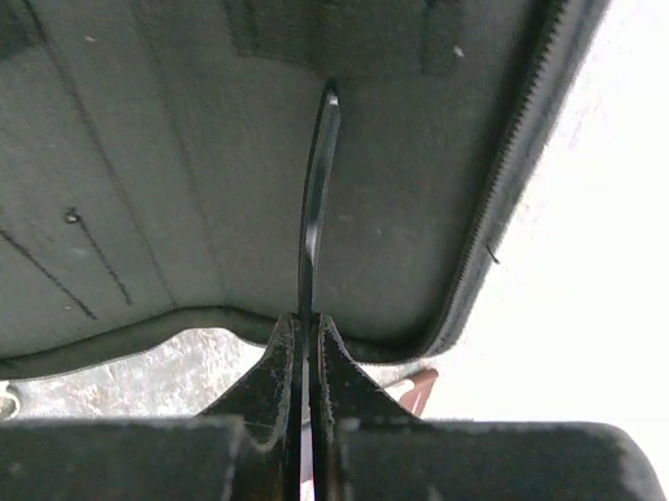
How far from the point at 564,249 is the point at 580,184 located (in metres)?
0.085

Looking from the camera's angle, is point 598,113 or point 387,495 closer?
point 387,495

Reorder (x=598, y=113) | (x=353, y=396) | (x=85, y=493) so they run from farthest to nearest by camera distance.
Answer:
(x=598, y=113)
(x=353, y=396)
(x=85, y=493)

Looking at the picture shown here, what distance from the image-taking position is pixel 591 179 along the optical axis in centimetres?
48.3

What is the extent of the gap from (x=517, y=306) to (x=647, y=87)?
0.234 meters

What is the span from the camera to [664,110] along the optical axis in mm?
458

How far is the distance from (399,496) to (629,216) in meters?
0.544

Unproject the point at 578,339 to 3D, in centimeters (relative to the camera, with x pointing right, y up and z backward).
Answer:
(26.5, -9.7, -55.7)

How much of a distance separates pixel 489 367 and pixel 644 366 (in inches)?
6.03

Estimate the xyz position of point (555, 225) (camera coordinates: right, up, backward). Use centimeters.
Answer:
(20.8, 2.4, -48.6)

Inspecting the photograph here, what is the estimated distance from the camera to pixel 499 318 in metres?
0.527

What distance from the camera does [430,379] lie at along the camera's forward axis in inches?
19.25

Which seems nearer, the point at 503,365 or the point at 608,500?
the point at 608,500

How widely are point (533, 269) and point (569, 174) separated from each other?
0.343 ft

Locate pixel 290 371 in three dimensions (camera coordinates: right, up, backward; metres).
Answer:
(-0.009, -0.024, -0.102)

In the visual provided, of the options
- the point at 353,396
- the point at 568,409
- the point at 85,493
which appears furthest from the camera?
the point at 568,409

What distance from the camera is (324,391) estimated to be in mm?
91

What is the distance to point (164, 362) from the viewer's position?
0.272 metres

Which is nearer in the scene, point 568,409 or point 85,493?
point 85,493

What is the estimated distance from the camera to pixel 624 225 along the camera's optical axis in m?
0.500

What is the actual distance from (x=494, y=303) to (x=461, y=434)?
48.5cm

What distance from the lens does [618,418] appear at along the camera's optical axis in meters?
0.538

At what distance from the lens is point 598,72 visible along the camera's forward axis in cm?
38.9
